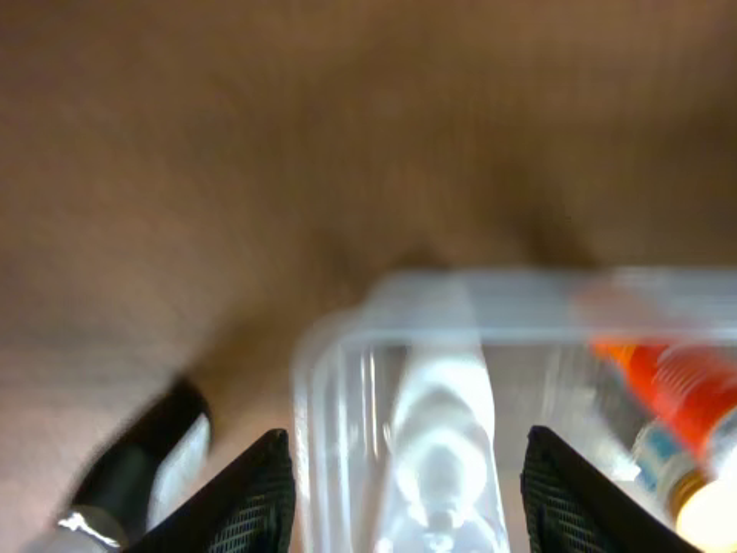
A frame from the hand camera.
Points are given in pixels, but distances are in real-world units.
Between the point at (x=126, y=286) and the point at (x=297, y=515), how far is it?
The distance is about 15.6 centimeters.

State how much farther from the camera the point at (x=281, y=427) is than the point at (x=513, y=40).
Roughly 5.8 centimeters farther from the camera.

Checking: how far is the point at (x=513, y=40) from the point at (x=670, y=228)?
11.5 centimeters or so.

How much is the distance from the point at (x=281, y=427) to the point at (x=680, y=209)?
They're about 23.1 centimeters apart.

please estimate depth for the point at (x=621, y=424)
The depth is 25.0 centimeters.

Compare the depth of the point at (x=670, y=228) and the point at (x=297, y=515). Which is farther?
The point at (x=297, y=515), by depth.

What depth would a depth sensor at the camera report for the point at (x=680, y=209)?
22.4 centimeters or so.

